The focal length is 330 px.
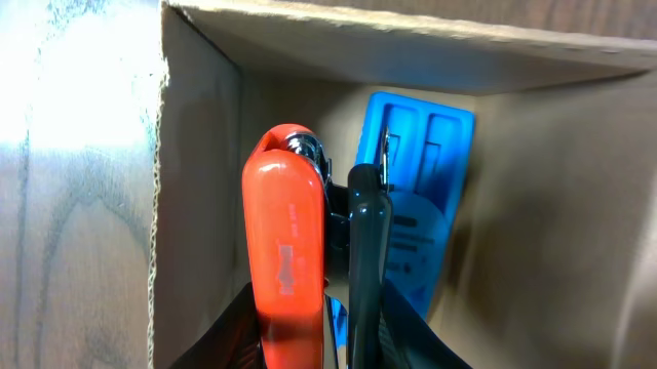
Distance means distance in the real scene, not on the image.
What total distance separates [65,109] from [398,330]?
0.193 metres

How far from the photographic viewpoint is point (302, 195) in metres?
0.062

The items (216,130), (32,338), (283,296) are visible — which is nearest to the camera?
(283,296)

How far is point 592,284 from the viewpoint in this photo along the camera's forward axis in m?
0.108

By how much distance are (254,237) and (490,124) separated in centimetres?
14.9

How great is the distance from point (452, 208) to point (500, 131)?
4.4 centimetres

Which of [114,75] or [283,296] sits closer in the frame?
[283,296]

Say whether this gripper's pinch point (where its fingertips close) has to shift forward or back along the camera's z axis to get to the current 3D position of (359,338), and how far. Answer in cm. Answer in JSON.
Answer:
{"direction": "back", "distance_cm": 2.3}

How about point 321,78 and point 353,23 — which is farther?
point 321,78

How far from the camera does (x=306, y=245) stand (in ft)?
0.213

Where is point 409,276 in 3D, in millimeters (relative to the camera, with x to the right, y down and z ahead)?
(43, 48, 172)

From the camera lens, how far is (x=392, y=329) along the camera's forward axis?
0.069 m

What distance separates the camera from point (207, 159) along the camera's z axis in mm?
122

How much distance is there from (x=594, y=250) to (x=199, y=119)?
136 mm

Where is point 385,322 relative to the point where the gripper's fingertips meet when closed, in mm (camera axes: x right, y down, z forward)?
(13, -4, -22)

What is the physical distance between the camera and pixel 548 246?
0.127 m

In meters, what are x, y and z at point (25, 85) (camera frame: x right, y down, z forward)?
(-0.151, -0.049, 0.166)

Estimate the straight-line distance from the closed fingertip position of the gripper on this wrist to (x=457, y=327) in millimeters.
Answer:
129

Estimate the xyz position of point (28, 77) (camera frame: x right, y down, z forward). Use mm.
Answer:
(-149, -53, 165)

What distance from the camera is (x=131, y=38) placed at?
0.166 metres

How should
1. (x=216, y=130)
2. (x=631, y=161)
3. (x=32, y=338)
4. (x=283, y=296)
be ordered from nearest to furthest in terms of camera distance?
1. (x=283, y=296)
2. (x=631, y=161)
3. (x=216, y=130)
4. (x=32, y=338)

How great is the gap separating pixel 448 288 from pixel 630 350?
102 mm

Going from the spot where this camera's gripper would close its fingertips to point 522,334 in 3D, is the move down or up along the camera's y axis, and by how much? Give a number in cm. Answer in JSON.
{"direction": "down", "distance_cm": 2.9}

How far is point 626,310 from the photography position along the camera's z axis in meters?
0.098

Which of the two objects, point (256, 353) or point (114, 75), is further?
point (114, 75)

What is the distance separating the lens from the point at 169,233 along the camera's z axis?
9.4 cm

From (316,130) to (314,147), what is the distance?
11.4cm
